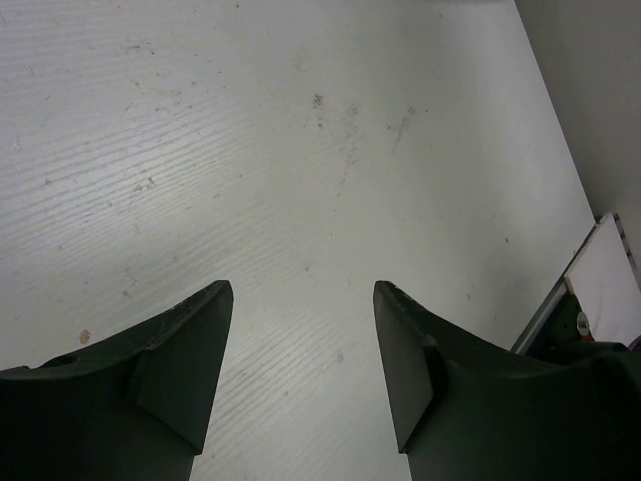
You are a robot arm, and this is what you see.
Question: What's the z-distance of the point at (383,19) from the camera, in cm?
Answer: 32.1 cm

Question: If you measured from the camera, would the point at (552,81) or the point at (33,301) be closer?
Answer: the point at (33,301)

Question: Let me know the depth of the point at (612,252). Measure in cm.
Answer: 53.8 cm

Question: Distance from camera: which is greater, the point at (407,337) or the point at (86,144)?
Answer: the point at (86,144)

